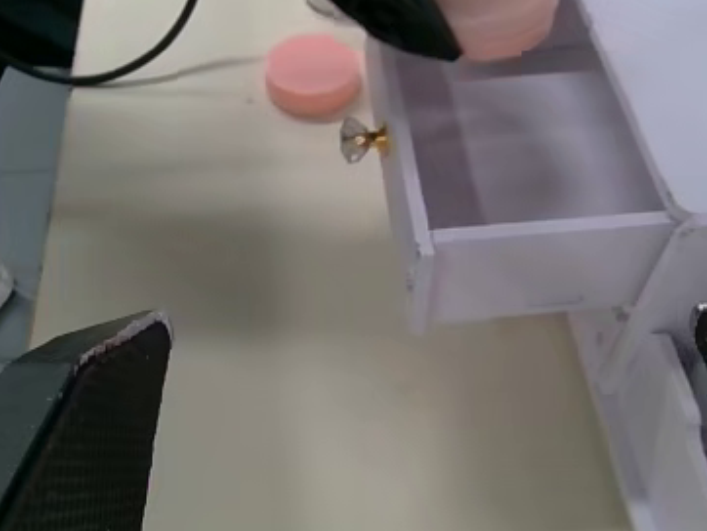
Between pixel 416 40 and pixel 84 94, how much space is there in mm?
278

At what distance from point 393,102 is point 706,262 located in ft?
0.40

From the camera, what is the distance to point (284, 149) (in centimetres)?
44.4

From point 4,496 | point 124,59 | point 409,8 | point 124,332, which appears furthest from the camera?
point 124,59

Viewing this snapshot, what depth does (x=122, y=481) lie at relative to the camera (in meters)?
0.08

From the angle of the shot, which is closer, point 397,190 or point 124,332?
point 124,332

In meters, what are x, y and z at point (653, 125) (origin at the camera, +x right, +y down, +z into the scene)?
(0.100, -0.047, 0.253)

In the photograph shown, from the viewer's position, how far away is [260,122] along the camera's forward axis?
45.7 centimetres

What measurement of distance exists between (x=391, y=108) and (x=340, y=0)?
41mm

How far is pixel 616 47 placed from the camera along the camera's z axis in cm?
27.8

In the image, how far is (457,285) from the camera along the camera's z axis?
0.805ft

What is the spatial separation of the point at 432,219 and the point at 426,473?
115 mm

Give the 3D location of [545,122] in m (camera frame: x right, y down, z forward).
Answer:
(0.080, -0.059, 0.316)

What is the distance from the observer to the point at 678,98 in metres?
0.26

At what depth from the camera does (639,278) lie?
25.4 cm

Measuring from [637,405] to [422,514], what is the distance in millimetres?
99

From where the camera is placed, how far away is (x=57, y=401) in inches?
2.69

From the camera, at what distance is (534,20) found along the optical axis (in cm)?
26.8

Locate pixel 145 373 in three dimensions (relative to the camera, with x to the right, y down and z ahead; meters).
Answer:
(-0.024, 0.012, 0.088)

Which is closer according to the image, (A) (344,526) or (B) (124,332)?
(B) (124,332)

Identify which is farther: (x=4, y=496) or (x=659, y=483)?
(x=659, y=483)

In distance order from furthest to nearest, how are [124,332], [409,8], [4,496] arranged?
[409,8] > [124,332] > [4,496]

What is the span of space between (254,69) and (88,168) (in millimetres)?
121
